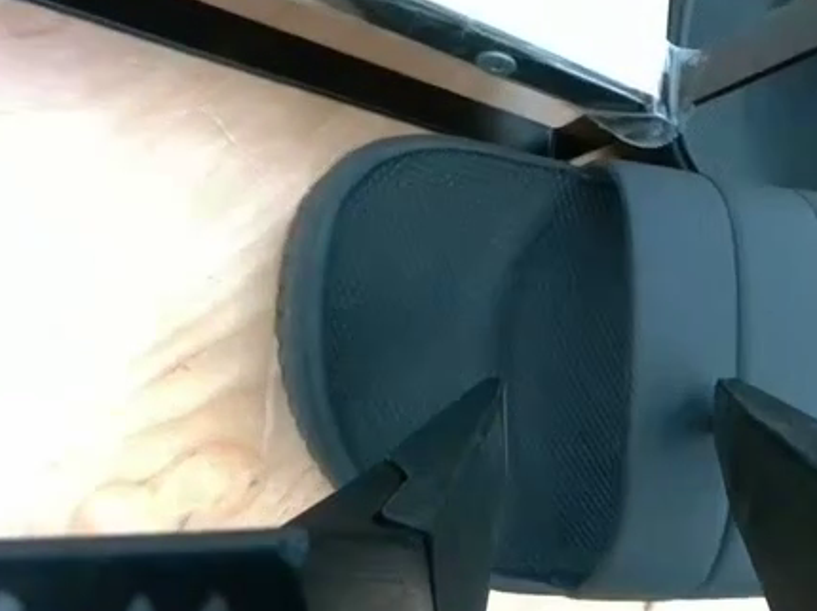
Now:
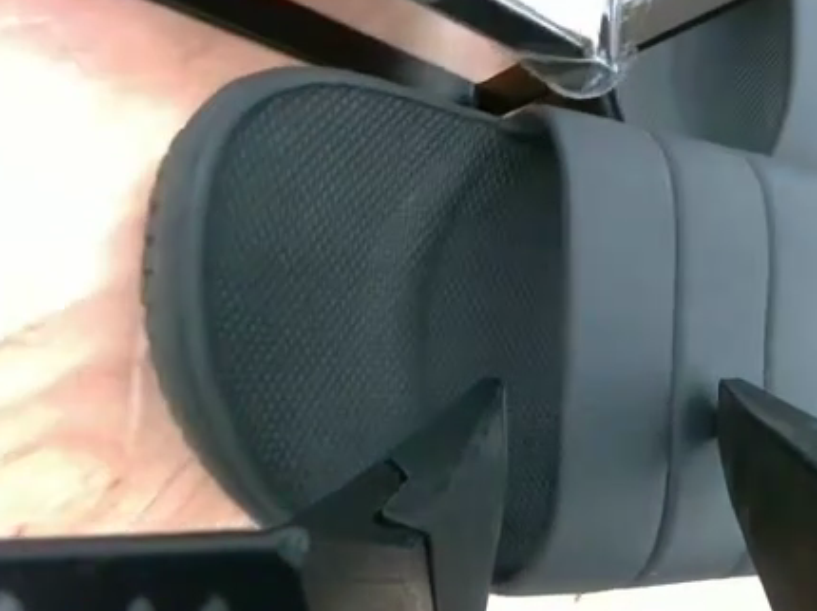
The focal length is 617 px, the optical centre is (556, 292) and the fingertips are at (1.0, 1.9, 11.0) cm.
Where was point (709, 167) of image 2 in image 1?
[767, 209]
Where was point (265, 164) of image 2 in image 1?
[373, 221]
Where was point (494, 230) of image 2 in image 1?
[569, 264]
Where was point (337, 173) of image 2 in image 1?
[433, 224]
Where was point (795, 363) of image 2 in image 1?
out of view
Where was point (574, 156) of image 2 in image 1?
[636, 205]
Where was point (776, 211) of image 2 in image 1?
out of view
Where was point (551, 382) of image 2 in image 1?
[622, 405]
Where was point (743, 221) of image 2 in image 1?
[804, 255]
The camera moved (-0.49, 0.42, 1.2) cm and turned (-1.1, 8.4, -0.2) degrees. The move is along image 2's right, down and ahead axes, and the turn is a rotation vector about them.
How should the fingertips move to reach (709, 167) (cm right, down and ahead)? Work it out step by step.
In image 1: (767, 209)
Lens distortion: small
With the camera's turn undone = (767, 209) rotated by (1.1, -8.4, 0.2) degrees = (671, 201)
Parallax in x = 671 − 709 = -38 px
Pixels from centre = 671 − 556 = 115 px
Depth = (focal length × move right − pixels from centre × move ahead) ÷ parallax = (617 × (-0.49) − 115 × 1.2) ÷ (-38) = (-302.33 − 138) ÷ (-38) = -440.33 ÷ (-38) = 11.6 cm
Right of the camera = (x − centre x) × depth ÷ focal length = (709 − 556) × 11.6 ÷ 617 = 2.9 cm
Down from the camera = (y − centre y) × depth ÷ focal length = (167 − 292) × 11.6 ÷ 617 = -2.4 cm
From the fingertips = (right, down, depth) − fingertips = (2.9, -2.4, 11.6) − (1.0, 1.9, 11.0) = (1.9, -4.3, 0.6) cm
Would closing now pinch that exact spot? no
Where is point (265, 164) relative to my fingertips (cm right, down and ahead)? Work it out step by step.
In image 1: (373, 221)
Lens distortion: small
With the camera's turn undone = (373, 221) rotated by (1.1, -8.4, 0.2) degrees = (269, 204)
Parallax in y = 204 − 164 = 40 px
Pixels from centre = 204 − 292 = -88 px
Depth = (focal length × move down − pixels from centre × move ahead) ÷ parallax = (617 × 0.42 − (-88) × 1.2) ÷ 40 = (259.14 − (-105.6)) ÷ 40 = 364.74 ÷ 40 = 9.1 cm
Right of the camera = (x − centre x) × depth ÷ focal length = (265 − 556) × 9.1 ÷ 617 = -4.3 cm
Down from the camera = (y − centre y) × depth ÷ focal length = (164 − 292) × 9.1 ÷ 617 = -1.9 cm
From the fingertips = (right, down, depth) − fingertips = (-4.3, -1.9, 9.1) − (1.0, 1.9, 11.0) = (-5.3, -3.8, -1.9) cm
Would closing now pinch that exact spot? no
